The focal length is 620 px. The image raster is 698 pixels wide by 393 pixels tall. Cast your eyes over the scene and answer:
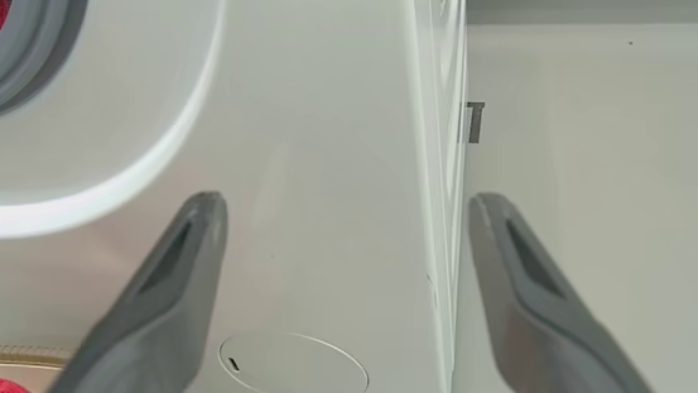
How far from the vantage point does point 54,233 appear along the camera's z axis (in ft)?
1.230

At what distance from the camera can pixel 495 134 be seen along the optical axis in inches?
30.11

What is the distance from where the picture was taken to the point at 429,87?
30.4cm

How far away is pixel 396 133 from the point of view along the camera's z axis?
0.952 feet

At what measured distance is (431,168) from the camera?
324 millimetres

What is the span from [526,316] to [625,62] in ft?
2.775

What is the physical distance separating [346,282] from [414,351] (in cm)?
8.2

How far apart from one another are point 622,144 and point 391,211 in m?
0.497

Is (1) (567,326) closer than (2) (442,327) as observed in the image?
Yes

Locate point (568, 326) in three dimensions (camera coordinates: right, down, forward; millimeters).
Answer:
(30, 18, 87)

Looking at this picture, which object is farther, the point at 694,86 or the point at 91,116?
the point at 694,86

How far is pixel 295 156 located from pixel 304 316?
0.139 m

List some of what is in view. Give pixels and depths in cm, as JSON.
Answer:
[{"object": "big white front-loading washing machine", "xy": [323, 80], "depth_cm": 27.5}]

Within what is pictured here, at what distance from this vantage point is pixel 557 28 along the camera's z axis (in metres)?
0.922

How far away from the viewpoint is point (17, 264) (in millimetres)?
408

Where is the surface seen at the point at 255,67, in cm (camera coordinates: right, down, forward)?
(-4.2, -5.7, 27.4)

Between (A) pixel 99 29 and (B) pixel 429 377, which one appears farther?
(B) pixel 429 377

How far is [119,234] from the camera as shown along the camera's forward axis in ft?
1.212
